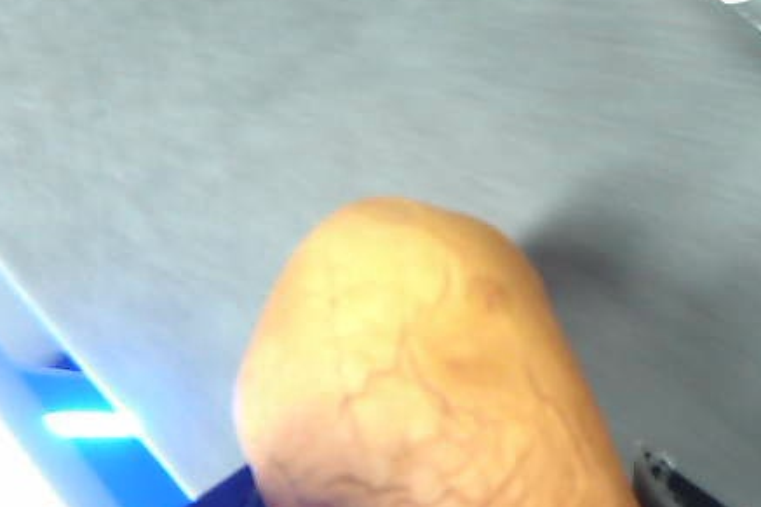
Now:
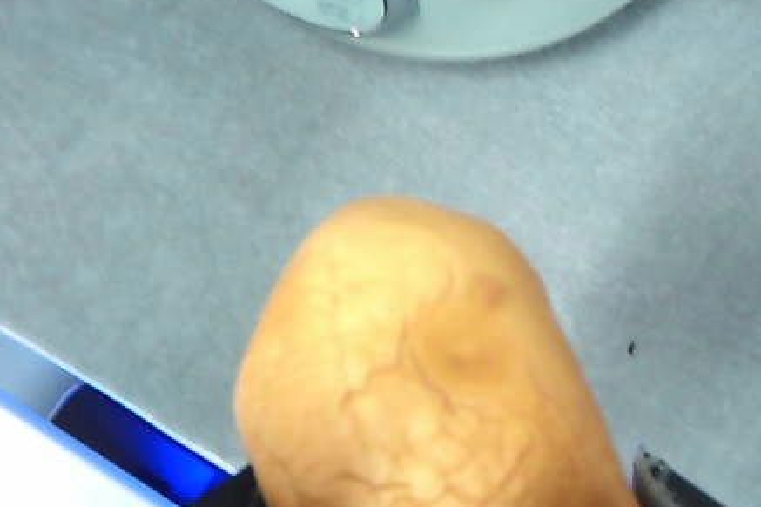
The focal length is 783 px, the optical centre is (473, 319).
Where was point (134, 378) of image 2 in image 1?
out of view
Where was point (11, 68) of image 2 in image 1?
out of view
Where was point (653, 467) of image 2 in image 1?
on the gripper
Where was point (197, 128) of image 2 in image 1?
[476, 122]
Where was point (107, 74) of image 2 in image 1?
out of view
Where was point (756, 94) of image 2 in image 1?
out of view
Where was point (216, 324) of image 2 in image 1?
hidden
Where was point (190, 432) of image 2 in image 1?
out of view
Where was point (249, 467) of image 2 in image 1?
on the gripper
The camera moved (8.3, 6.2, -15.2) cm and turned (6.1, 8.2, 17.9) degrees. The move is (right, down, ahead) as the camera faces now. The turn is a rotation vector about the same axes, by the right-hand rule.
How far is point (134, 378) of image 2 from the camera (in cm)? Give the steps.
Match in image 1: out of view, so can't triangulate
Depth by eye ≈ 33.0 cm
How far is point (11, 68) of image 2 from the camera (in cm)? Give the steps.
Match in image 1: out of view, so can't triangulate
Depth by eye ≈ 34.4 cm
